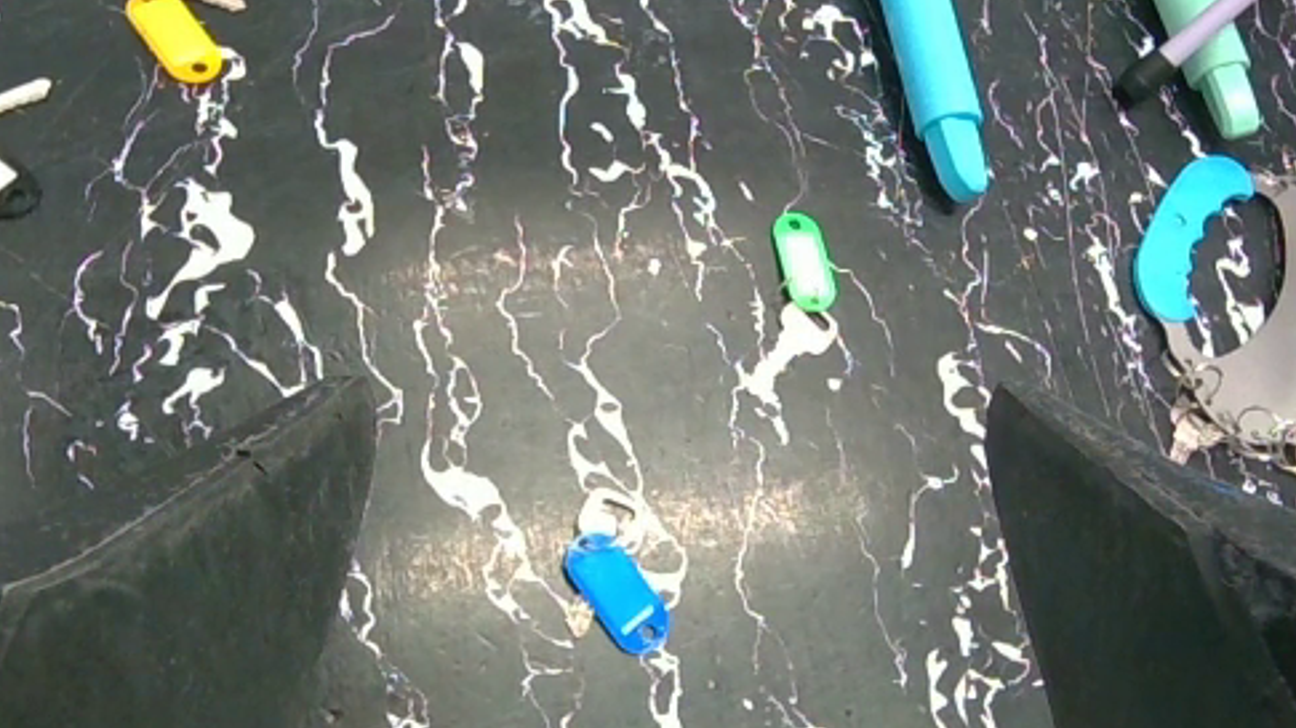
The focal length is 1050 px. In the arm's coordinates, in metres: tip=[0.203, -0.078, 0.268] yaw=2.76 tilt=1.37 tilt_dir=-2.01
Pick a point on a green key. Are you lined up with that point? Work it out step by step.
Green key: at (809, 281)
Spot straight below the gripper: (491, 653)
Error right in the picture ≈ 0.120 m
Error up in the picture ≈ 0.157 m
Picture right, in the arm's axes = (cos(yaw), sin(yaw)) = (cos(2.76), sin(2.76)) = (-0.928, 0.372)
Picture up, in the arm's axes = (-sin(yaw), cos(yaw)) = (-0.372, -0.928)
Move = error right * picture right + error up * picture up = 0.120 * (-0.928, 0.372) + 0.157 * (-0.372, -0.928) = (-0.170, -0.101) m
New position = tip + move = (0.203, -0.078) + (-0.170, -0.101) = (0.033, -0.179) m
Length of the move = sqrt((-0.170)^2 + (-0.101)^2) = 0.198 m
Lined up (within 0.02 m)? 0.198 >= 0.02, so no
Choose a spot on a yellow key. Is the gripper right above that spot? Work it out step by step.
Yellow key: at (158, 14)
Spot straight below the gripper: (491, 653)
Error right in the picture ≈ -0.161 m
Error up in the picture ≈ 0.241 m
Picture right, in the arm's axes = (cos(yaw), sin(yaw)) = (cos(2.76), sin(2.76)) = (-0.928, 0.372)
Picture up, in the arm's axes = (-sin(yaw), cos(yaw)) = (-0.372, -0.928)
Move = error right * picture right + error up * picture up = -0.161 * (-0.928, 0.372) + 0.241 * (-0.372, -0.928) = (0.060, -0.284) m
New position = tip + move = (0.203, -0.078) + (0.060, -0.284) = (0.263, -0.362) m
Length of the move = sqrt(0.060^2 + (-0.284)^2) = 0.290 m
Lined up (within 0.02 m)? 0.290 >= 0.02, so no
